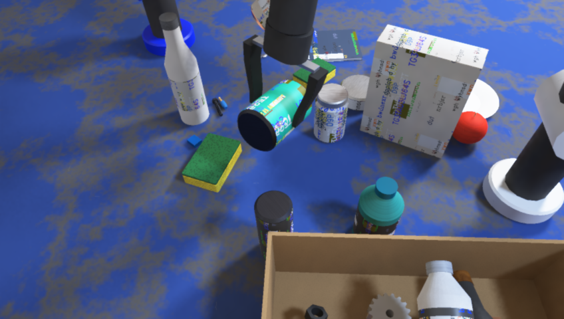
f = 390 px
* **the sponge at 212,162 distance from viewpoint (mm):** 711
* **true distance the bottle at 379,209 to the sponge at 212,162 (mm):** 319
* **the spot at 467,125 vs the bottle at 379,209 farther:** spot at 467,125
